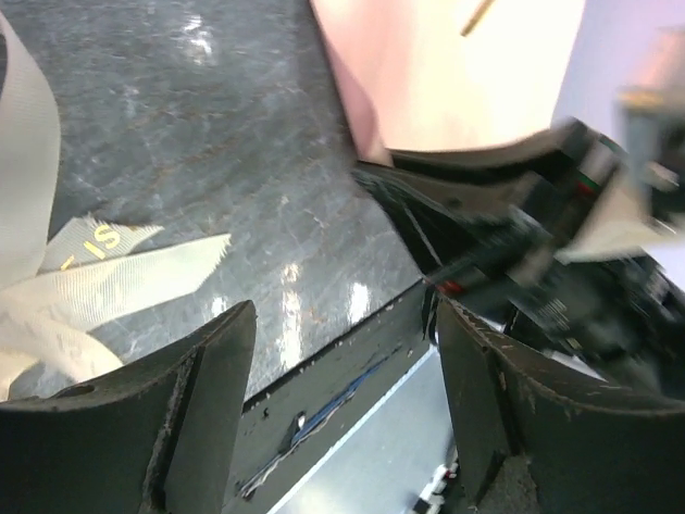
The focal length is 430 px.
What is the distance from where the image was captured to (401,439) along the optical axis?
1.824 ft

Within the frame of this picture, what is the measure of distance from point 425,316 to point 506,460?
38.5 cm

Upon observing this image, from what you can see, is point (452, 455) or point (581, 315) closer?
point (581, 315)

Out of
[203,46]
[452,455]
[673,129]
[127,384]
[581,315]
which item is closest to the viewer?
[127,384]

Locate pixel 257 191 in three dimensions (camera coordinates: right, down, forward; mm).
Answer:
(-43, -33, 214)

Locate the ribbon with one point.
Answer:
(125, 266)

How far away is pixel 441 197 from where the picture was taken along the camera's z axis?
0.20 metres

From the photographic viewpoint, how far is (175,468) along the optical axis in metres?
0.08

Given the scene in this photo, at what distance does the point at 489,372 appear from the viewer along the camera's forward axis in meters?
0.09

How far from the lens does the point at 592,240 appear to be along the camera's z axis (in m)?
0.15

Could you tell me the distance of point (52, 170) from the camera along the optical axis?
13.9cm

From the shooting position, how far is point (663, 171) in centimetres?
12.0

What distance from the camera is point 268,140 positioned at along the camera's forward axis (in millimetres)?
208

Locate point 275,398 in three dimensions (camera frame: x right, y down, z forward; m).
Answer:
(-0.045, 0.096, 0.289)

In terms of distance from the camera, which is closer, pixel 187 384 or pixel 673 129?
pixel 187 384

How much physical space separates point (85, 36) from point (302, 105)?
0.10m

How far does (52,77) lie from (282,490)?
1.039ft

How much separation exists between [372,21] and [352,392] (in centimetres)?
29.0
